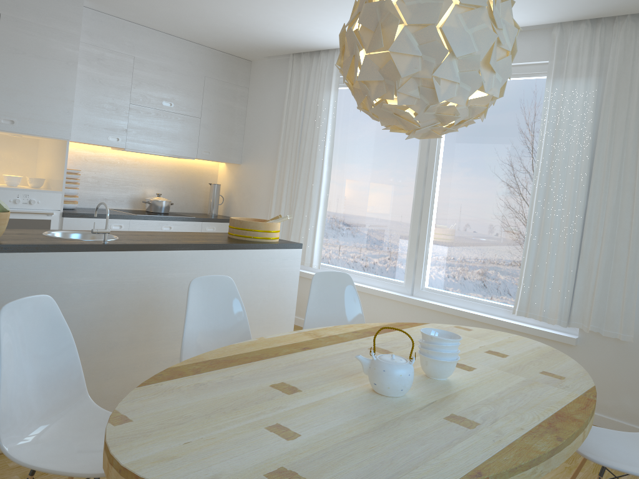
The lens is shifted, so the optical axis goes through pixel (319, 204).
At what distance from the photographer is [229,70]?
5924mm

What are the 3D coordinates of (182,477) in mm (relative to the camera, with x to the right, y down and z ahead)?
(-287, 573, 1159)

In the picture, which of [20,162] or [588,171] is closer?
[588,171]

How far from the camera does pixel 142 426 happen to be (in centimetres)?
137

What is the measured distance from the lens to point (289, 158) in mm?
5575

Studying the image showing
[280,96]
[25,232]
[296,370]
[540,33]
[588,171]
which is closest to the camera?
[296,370]

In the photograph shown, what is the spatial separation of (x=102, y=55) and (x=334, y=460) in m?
4.50

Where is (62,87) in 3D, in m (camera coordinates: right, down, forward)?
(-2.07, -0.95, 4.45)

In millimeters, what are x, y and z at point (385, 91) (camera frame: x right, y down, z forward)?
(222, -377, 1846)

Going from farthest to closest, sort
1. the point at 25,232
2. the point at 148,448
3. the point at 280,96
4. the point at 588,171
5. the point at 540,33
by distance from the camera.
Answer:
the point at 280,96, the point at 540,33, the point at 588,171, the point at 25,232, the point at 148,448

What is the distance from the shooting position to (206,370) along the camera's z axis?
1816 millimetres

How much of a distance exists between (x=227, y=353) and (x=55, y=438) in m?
0.61

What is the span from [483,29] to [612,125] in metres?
2.34

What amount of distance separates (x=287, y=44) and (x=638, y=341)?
377cm

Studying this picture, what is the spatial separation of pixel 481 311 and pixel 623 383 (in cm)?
106

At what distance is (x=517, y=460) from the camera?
1403mm

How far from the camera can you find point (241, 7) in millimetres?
4296

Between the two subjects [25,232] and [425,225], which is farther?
[425,225]

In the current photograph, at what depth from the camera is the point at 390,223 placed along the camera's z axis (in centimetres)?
493

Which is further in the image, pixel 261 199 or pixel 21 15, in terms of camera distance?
pixel 261 199

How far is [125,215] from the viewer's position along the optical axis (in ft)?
16.3

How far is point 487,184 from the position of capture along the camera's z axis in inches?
172

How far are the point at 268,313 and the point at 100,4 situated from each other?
294cm
